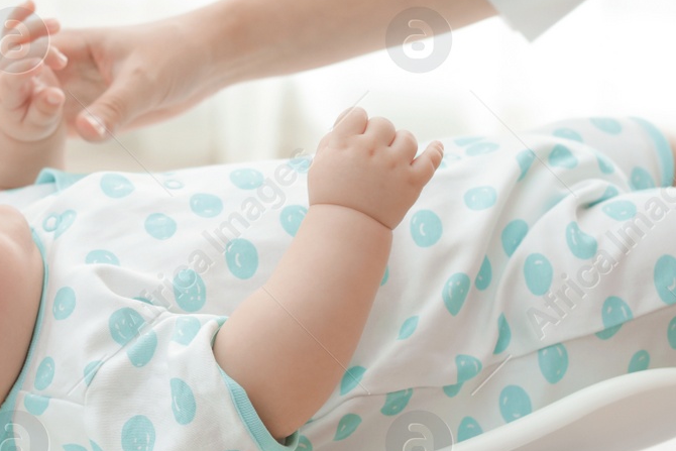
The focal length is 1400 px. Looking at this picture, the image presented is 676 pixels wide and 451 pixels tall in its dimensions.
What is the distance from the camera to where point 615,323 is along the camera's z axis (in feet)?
2.68

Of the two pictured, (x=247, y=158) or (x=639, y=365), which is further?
(x=247, y=158)

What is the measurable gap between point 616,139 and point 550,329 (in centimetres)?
23

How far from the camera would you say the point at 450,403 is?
80cm

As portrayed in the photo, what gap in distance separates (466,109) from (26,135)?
1377 millimetres

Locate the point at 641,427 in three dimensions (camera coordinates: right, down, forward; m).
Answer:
(0.16, 0.11, 0.77)

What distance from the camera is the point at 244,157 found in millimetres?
2352

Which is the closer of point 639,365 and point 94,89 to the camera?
point 639,365

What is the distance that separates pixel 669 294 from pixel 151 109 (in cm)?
38

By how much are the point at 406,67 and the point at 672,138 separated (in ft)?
3.29

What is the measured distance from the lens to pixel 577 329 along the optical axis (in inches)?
32.0

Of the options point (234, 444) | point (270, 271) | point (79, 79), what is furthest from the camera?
point (79, 79)

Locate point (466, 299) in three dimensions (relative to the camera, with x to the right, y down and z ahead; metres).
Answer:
(0.07, 0.04, 0.82)

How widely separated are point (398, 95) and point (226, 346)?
1.59 metres

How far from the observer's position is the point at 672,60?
7.32 feet

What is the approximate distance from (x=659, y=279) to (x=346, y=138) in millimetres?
207

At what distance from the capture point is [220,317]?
2.55 ft

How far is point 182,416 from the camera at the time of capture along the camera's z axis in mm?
717

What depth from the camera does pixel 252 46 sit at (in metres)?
1.03

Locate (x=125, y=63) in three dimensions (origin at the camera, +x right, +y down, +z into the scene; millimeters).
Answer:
(-151, -116, 988)

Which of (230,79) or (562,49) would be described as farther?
(562,49)

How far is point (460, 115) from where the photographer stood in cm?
228

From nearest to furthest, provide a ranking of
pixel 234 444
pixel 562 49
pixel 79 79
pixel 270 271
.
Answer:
pixel 234 444, pixel 270 271, pixel 79 79, pixel 562 49
